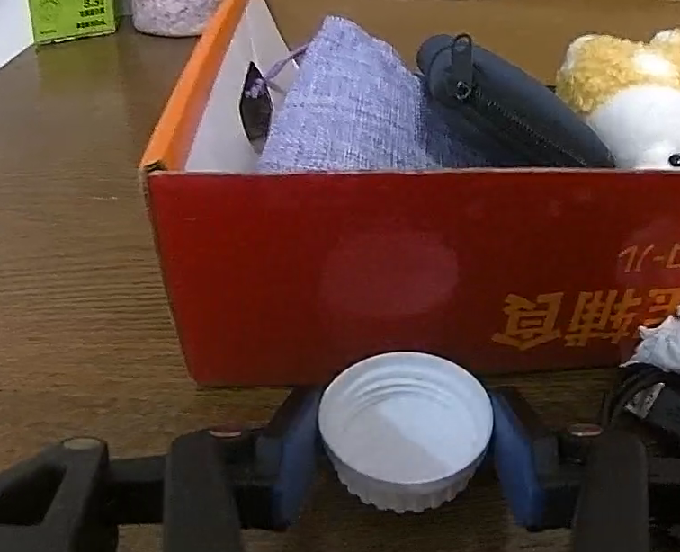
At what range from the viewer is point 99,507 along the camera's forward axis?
0.088 m

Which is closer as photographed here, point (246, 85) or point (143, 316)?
point (143, 316)

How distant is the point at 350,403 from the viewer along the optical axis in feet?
0.476

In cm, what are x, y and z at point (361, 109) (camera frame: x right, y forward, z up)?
(0.7, 24.2, 6.1)

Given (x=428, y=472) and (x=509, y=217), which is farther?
(x=509, y=217)

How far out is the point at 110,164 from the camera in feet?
1.044

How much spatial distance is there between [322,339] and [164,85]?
0.281 metres

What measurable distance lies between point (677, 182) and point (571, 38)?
238 mm

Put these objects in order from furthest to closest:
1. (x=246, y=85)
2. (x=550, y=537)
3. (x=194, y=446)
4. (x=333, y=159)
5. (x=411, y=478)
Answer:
(x=246, y=85)
(x=333, y=159)
(x=550, y=537)
(x=411, y=478)
(x=194, y=446)

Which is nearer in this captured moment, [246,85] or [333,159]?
[333,159]

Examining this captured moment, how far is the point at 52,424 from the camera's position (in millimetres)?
186

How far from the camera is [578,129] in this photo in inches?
8.21

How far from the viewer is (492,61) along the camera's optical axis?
216 millimetres

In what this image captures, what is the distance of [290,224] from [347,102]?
0.330 feet

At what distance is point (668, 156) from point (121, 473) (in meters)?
0.214

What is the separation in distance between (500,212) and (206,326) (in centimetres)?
8.3

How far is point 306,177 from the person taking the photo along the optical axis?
0.490 ft

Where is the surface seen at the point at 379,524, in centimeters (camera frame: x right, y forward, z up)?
(0.9, 15.9, -6.2)

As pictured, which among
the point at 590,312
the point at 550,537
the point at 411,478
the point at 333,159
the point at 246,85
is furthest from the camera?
the point at 246,85

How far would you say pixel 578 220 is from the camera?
15.7 centimetres

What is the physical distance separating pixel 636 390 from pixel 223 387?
0.118m

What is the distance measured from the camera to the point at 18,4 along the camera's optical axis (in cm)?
58.2

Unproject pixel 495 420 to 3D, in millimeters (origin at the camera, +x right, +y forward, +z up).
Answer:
(32, 137, -31)
